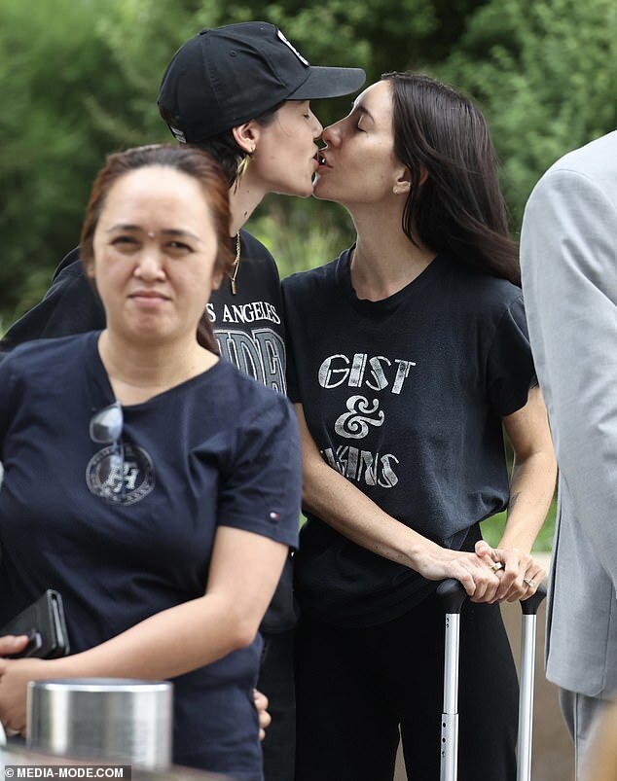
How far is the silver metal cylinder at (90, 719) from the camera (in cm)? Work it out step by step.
Edge pixels: (27, 718), (172, 727)
Physical size ≈ 16.9 cm
Apparent size = √((172 - 27)² + (727 - 718)²) = 145 px
Focal length ≈ 2680 px
Distance = focal length × physical size / apparent size = 2680 × 16.9 / 145 = 312.4 cm
